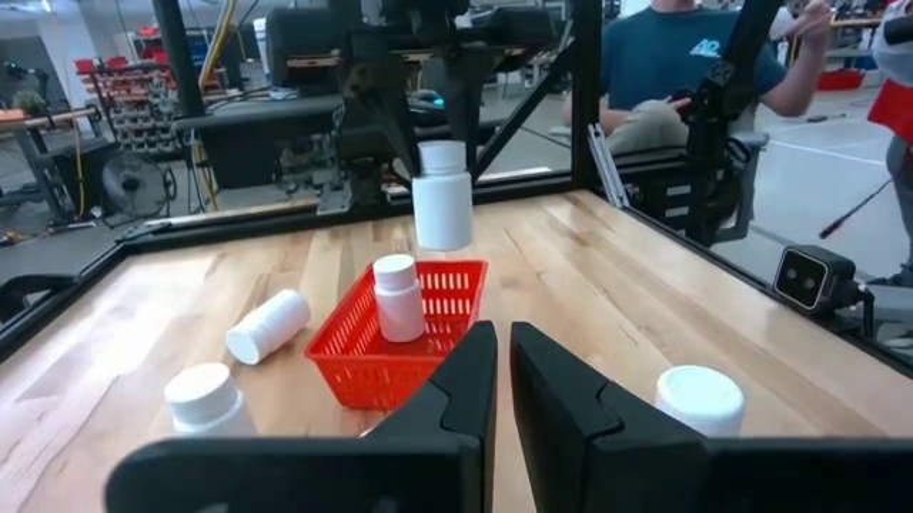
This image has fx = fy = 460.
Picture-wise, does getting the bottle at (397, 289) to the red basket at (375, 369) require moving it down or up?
down

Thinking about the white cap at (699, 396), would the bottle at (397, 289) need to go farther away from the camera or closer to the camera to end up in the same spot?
closer

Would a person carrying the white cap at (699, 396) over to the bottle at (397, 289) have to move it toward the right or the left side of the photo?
left

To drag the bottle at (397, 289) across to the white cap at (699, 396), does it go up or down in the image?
down

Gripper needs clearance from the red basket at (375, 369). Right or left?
right

